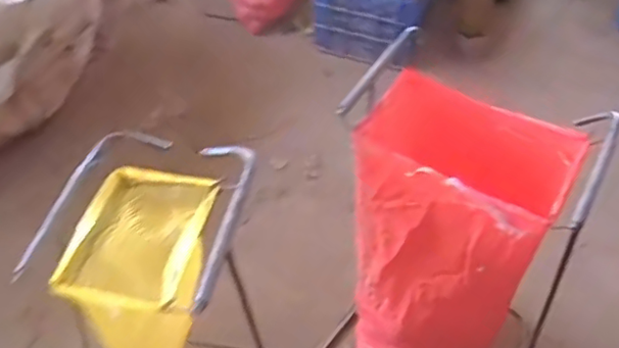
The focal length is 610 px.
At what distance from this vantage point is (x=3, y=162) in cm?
173.9

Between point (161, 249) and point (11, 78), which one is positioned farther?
point (11, 78)

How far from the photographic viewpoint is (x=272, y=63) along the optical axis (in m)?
2.14

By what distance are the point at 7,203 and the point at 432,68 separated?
1383mm

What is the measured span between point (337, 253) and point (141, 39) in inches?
40.44

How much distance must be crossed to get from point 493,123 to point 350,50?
1249 mm

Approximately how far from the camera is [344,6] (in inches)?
78.67

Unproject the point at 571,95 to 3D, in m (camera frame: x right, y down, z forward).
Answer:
(0.841, -0.252, 1.899)

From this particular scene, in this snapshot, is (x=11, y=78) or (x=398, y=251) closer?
(x=398, y=251)

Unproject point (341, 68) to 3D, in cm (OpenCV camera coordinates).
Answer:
(12.0, -36.9, 214.1)

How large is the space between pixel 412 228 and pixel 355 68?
1.26 m

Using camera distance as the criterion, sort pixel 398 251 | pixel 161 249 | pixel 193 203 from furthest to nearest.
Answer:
pixel 398 251
pixel 161 249
pixel 193 203

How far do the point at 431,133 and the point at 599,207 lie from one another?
948 mm

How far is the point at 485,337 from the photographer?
1.19 meters

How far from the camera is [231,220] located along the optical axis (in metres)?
0.73

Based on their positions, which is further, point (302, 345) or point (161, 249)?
point (302, 345)

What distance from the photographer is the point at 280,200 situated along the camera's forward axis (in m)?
1.70

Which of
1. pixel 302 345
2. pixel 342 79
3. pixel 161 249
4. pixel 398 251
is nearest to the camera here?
pixel 161 249

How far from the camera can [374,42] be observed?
2.07m

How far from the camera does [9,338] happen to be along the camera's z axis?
65.10 inches

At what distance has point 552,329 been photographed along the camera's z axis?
1451mm

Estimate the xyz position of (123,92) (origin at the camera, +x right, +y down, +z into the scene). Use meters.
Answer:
(-0.581, -0.259, 1.981)

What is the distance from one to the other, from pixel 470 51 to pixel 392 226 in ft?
4.33
